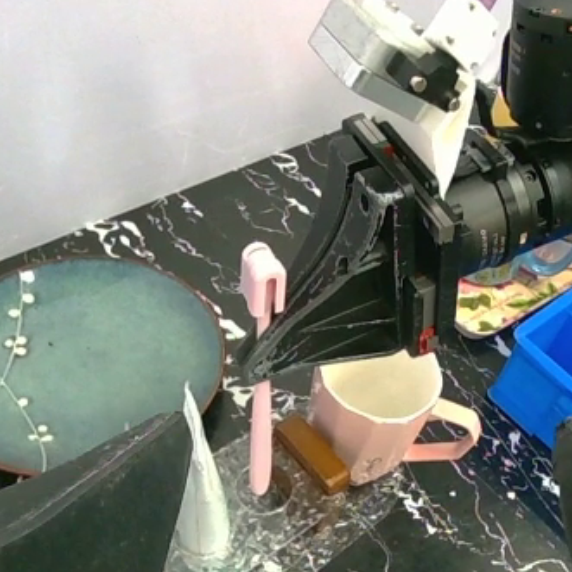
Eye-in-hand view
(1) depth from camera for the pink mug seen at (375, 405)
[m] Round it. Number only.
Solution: 0.43
